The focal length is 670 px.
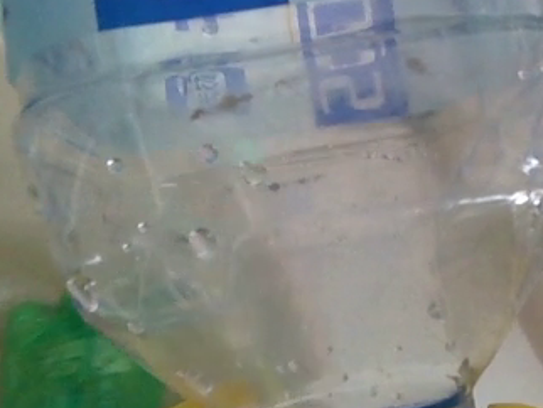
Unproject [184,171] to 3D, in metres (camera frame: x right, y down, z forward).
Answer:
(-0.009, -0.003, 0.072)

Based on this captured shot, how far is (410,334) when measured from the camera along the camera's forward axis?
0.069 meters

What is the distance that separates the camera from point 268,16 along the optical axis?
7.2cm

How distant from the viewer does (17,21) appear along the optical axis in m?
0.082

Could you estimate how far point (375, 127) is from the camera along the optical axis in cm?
7.0

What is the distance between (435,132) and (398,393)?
2.8 centimetres

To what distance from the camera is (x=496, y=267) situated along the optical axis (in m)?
0.072

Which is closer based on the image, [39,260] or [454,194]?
[454,194]

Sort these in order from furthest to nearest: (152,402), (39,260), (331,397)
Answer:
(39,260), (152,402), (331,397)

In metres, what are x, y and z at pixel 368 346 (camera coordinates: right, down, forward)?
(0.010, 0.015, 0.068)

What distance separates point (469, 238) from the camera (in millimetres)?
71

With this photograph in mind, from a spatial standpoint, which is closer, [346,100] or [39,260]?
[346,100]

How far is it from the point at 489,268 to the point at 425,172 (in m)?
0.013

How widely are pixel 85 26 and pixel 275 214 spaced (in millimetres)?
30

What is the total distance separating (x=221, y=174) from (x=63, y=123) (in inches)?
0.79

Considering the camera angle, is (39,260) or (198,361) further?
(39,260)

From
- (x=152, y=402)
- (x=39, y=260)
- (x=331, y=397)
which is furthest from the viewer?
(x=39, y=260)

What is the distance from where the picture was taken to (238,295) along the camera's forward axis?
7.0cm

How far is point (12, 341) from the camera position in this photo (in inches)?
10.09

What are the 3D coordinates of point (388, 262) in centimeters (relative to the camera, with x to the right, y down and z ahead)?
(1.2, 0.6, 6.9)

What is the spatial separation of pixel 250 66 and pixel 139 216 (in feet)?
0.065

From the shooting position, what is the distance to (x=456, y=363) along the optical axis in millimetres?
70
